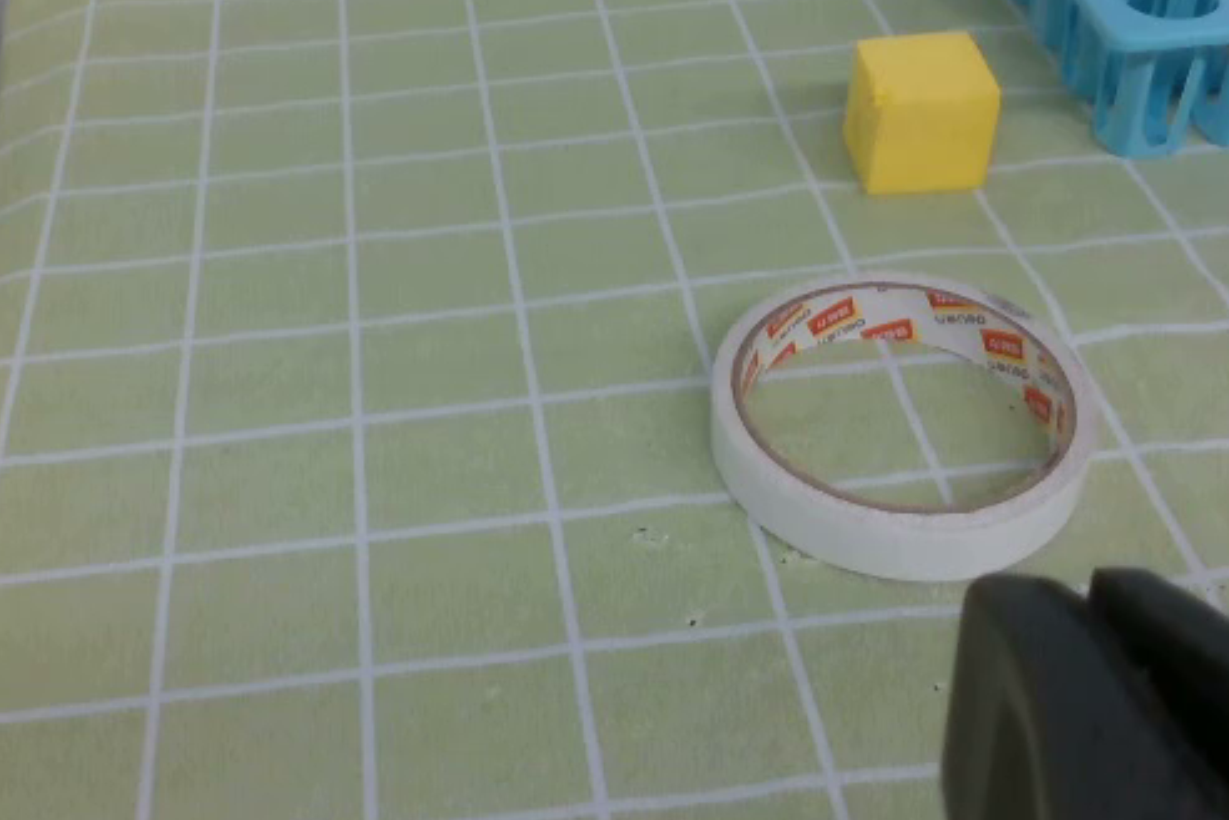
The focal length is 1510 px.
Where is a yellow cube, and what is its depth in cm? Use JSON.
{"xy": [923, 90], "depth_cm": 47.7}
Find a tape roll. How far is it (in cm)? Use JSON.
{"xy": [863, 534], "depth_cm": 37.1}
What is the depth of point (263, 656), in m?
0.371
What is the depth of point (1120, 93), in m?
0.496
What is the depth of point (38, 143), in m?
0.563
